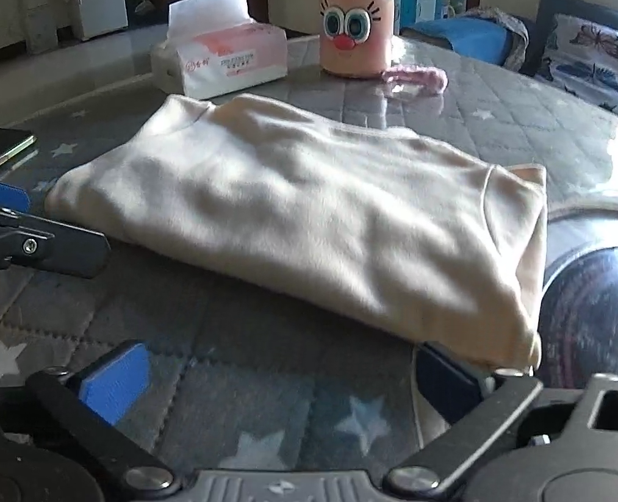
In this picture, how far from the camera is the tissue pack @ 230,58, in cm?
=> The tissue pack @ 230,58 sits about 40.0 cm away.
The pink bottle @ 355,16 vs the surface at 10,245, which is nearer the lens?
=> That's the surface at 10,245.
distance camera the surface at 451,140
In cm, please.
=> 34.3 cm from the camera.
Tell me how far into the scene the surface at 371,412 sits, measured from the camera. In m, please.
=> Approximately 0.164 m.
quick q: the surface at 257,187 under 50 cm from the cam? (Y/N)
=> Y.
